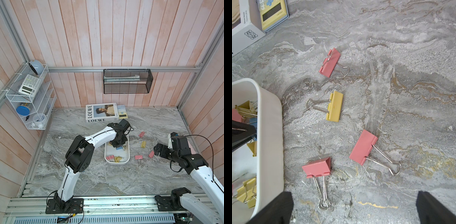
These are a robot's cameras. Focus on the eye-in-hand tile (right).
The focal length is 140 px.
If I'm looking through this camera, how far away is the loose pink clip located at (363, 147)?
about 23.1cm
Estimate the distance from the fingertips to the storage box located at (271, 138).
about 22.8cm
Horizontal alignment with the loose pink clip located at (363, 147) requires moving which way, left or right?
right
Forward distance along the gripper's pointing direction, fingertips to the loose yellow clip located at (335, 106)?
about 17.6cm
Does the loose yellow clip located at (335, 106) lie left or right of the jaws?
left
